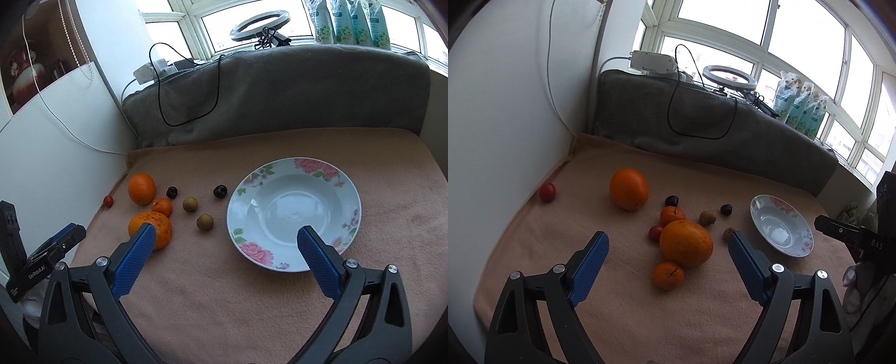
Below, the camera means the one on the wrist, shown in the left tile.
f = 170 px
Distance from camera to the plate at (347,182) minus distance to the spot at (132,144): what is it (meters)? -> -0.32 m.
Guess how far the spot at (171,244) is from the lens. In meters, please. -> 0.26 m.
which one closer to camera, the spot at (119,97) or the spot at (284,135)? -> The spot at (284,135).
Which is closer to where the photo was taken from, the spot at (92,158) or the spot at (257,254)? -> The spot at (257,254).
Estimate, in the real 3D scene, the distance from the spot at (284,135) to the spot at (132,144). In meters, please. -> 0.47 m.
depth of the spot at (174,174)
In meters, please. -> 0.40 m.
